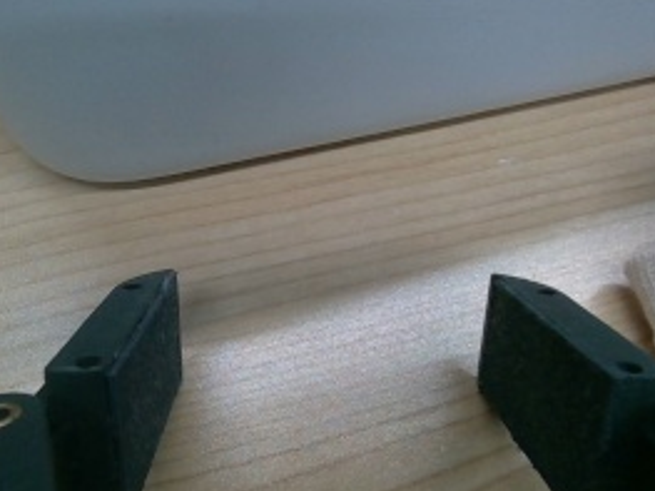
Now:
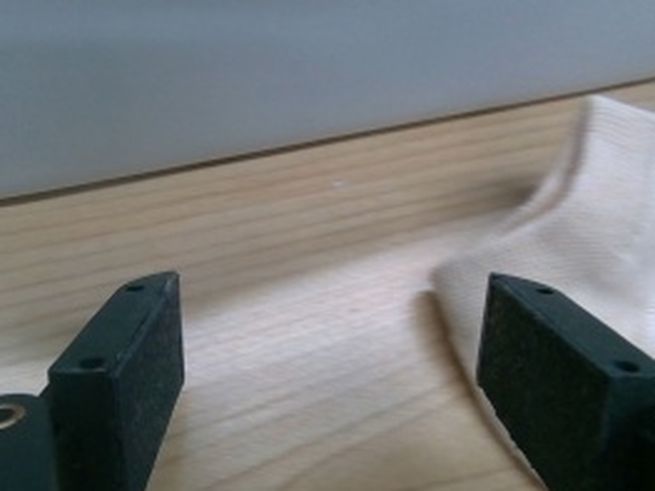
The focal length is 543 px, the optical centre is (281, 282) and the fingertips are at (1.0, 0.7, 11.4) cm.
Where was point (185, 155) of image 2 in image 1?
[329, 133]
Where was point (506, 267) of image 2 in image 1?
out of view
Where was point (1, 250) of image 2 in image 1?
[152, 232]
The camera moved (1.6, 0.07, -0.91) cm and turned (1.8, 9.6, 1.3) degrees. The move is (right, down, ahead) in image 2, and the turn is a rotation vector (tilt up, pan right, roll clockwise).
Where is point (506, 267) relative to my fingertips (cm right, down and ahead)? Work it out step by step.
In image 1: out of view, so can't triangulate
Depth: about 12.1 cm
Right of the camera = (x - centre x) * depth / focal length = (506 - 281) * 12.1 / 543 = 5.0 cm
Down from the camera = (y - centre y) * depth / focal length = (267 - 282) * 12.1 / 543 = -0.3 cm
Offset = (right, down, depth) - fingertips = (5.0, -0.3, 12.1) - (1.0, 0.7, 11.4) = (4.0, -1.0, 0.7) cm
Would the fingertips close on that exact spot? maybe
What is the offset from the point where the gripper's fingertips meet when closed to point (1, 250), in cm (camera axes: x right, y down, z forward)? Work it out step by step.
In image 1: (152, 232)
Lens distortion: small
Without the rotation = (152, 232) rotated by (-1.8, -9.6, -1.3) degrees = (50, 251)
Parallax in x = 50 - 1 = 49 px
Pixels from centre = 50 - 281 = -231 px
Depth = (focal length * move right - pixels from centre * move ahead) / parallax = (543 * 1.6 - (-231) * (-0.91)) / 49 = (868.8 - 210.21) / 49 = 658.59 / 49 = 13.4 cm
Right of the camera = (x - centre x) * depth / focal length = (1 - 281) * 13.4 / 543 = -6.9 cm
Down from the camera = (y - centre y) * depth / focal length = (250 - 282) * 13.4 / 543 = -0.8 cm
Offset = (right, down, depth) - fingertips = (-6.9, -0.8, 13.4) - (1.0, 0.7, 11.4) = (-7.9, -1.5, 2.0) cm
Would the fingertips close on that exact spot? no
